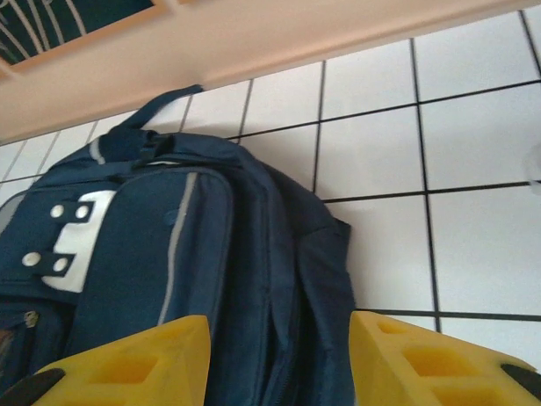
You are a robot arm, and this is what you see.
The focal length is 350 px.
The distance between the lens and the surface at 348,256 is 29.4 cm.
The photo places the surface at 25,76 at a depth of 57.1 cm.
The real-world distance between the surface at 501,137 and the surface at 25,76 is approximately 68.2 cm.
Relative to the camera, the surface at 501,137 sits at a depth of 28.8 cm.
The surface at 290,102 appears at a camera distance of 41.3 cm.
The camera depth at the surface at 195,124 is 46.8 cm.
